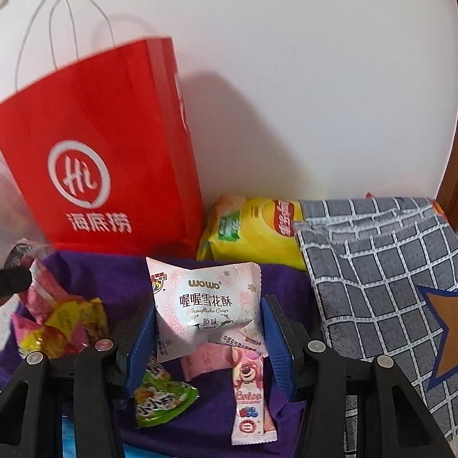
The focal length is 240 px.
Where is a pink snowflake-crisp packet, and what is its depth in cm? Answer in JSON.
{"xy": [213, 304], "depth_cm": 10.1}
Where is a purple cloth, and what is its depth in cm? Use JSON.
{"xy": [197, 435], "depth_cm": 16.5}
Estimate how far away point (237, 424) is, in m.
0.159
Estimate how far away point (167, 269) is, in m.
0.112
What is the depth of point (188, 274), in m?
0.110
